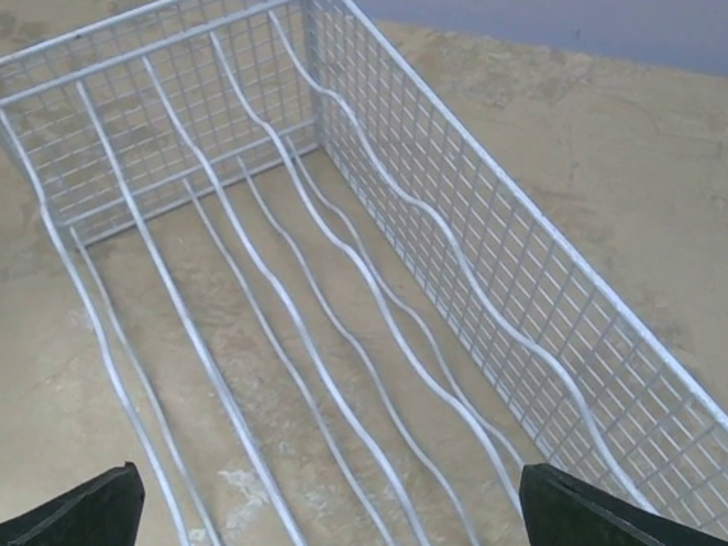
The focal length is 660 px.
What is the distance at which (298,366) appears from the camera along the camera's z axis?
1.324 feet

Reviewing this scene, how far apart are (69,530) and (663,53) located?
585 millimetres

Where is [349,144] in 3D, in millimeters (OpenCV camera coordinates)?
(-11, -87, 456)

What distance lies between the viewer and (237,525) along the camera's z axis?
1.150 feet

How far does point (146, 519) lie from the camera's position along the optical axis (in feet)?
1.156

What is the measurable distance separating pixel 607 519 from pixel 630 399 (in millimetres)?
188

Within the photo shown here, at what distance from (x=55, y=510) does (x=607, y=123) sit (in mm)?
507

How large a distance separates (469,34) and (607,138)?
0.515ft

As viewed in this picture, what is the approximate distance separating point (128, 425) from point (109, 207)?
0.151m

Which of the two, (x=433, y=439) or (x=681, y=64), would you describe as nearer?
(x=433, y=439)

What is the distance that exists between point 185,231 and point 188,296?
0.180 ft

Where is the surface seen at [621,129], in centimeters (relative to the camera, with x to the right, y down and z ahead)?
(19.7, -11.0, 52.0)

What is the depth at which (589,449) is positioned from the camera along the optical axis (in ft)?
1.095

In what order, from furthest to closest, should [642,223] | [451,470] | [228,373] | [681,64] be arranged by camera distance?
[681,64] > [642,223] > [228,373] > [451,470]

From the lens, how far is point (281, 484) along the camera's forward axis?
1.191ft

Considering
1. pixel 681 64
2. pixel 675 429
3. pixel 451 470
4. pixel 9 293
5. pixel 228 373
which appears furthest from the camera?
pixel 681 64

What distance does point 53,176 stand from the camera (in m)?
0.494

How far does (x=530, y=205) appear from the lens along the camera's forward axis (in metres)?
0.279

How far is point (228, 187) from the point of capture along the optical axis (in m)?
0.488

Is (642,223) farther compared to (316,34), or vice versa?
(642,223)

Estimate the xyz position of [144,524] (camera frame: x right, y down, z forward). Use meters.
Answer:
(-0.122, 0.139, 0.351)

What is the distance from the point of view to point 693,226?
1.530 ft

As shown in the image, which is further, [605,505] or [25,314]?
[25,314]
